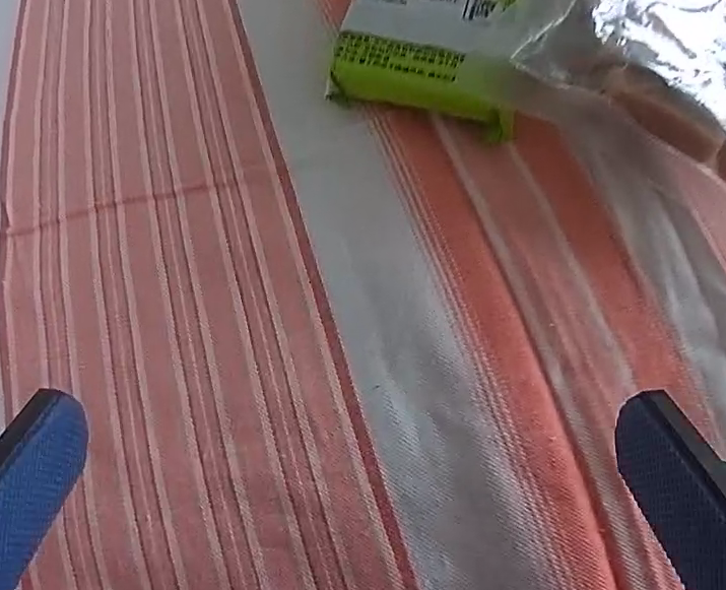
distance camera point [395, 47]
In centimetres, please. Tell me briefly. Around 16.9 cm.
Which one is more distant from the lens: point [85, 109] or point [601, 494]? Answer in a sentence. My answer is point [85, 109].
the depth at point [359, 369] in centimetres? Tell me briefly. 14.3 cm.
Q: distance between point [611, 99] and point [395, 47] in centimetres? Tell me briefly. Just about 6.3 cm.
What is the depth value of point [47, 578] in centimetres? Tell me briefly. About 11.9 cm.
